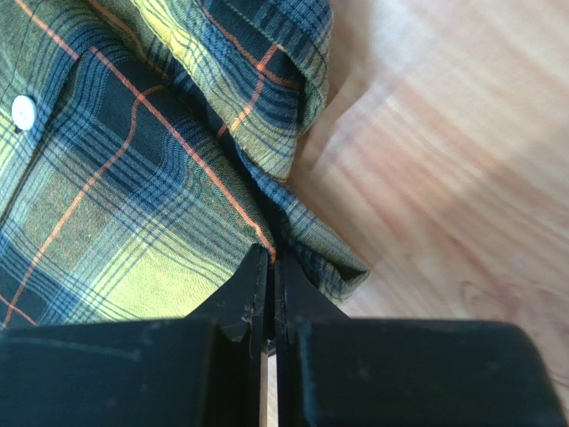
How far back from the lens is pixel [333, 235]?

about 5.3 in

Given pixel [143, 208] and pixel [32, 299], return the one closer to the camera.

pixel [143, 208]

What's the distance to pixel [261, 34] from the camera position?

about 4.4 in

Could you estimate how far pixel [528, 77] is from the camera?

about 3.9 in

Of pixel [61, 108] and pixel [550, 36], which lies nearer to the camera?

pixel [550, 36]

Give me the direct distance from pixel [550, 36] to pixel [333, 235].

about 3.2 in

